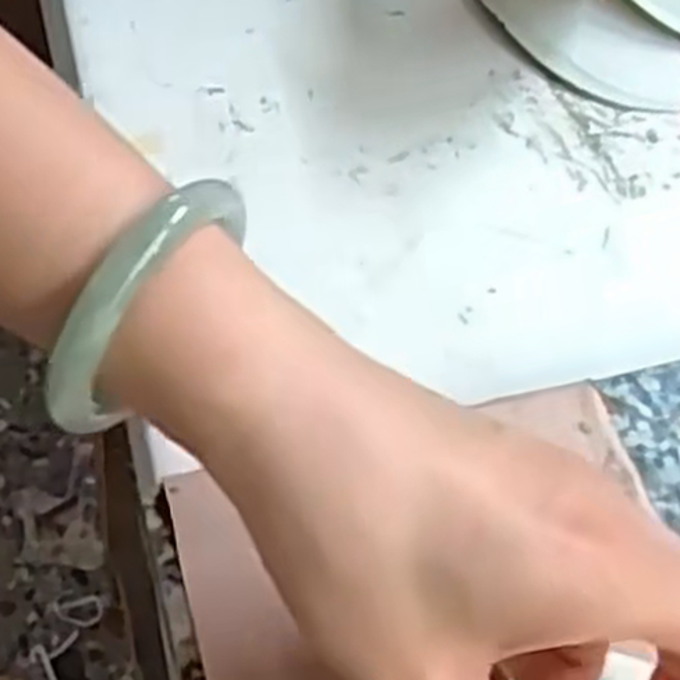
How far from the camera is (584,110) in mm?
477

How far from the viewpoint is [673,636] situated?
0.791ft

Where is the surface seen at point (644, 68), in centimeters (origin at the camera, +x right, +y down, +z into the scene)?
(13.6, -12.2, 48.4)

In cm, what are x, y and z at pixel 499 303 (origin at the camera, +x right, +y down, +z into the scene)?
(6.1, -1.5, 41.7)

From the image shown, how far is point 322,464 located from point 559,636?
0.060 m

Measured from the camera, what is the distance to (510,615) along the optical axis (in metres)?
0.228

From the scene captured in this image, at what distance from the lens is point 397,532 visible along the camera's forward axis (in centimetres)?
22.7

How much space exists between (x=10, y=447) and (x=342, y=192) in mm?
793

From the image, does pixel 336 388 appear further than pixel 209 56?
No

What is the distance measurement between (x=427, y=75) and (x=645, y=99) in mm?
98

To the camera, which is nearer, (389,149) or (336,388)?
(336,388)

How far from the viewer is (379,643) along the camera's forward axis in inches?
9.00

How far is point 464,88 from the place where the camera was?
18.59 inches

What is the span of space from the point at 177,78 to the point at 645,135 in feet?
0.673

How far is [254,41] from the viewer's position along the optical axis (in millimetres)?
480

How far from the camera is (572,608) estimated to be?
228 mm

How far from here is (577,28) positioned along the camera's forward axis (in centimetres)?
48.4

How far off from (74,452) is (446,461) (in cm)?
95.4

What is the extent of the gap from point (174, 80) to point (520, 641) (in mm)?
303

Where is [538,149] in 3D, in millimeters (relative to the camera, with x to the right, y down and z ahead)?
(85, -82, 462)
